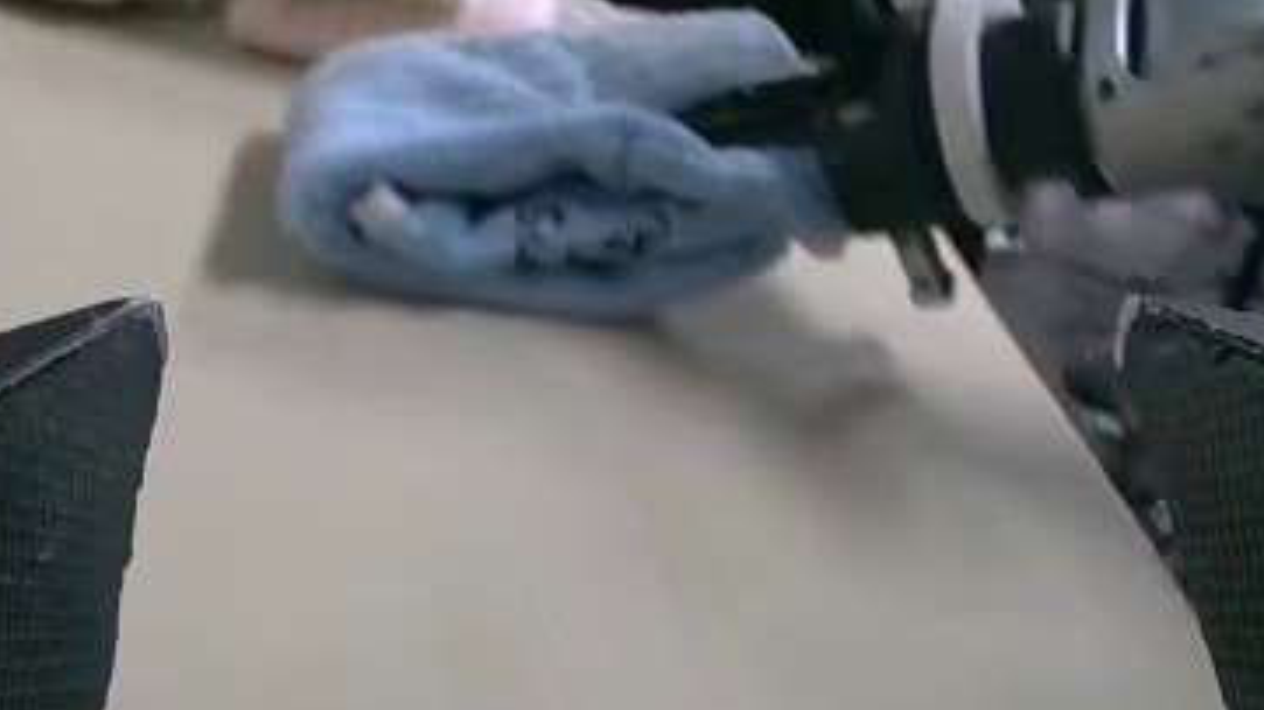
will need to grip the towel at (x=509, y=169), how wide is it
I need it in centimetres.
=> 15.0 centimetres
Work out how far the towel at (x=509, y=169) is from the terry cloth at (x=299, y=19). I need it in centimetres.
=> 20.4 centimetres
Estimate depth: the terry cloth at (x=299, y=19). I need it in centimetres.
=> 55.8 centimetres
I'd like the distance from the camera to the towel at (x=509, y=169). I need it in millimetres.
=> 386 millimetres
